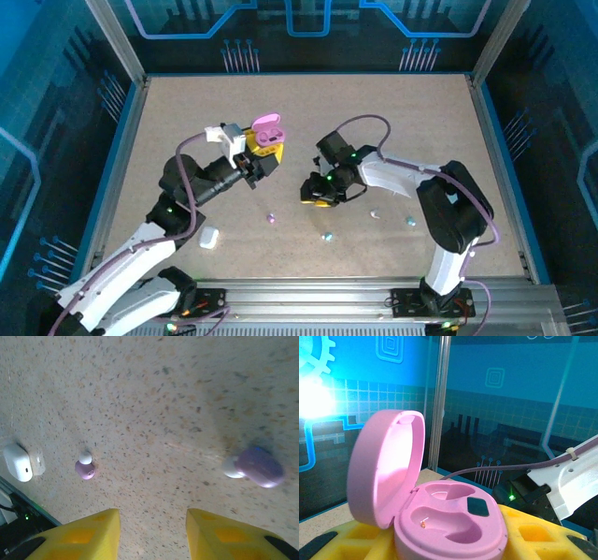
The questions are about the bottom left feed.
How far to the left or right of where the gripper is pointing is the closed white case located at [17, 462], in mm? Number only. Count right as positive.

-194

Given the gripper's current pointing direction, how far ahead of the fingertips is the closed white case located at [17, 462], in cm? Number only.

15.9

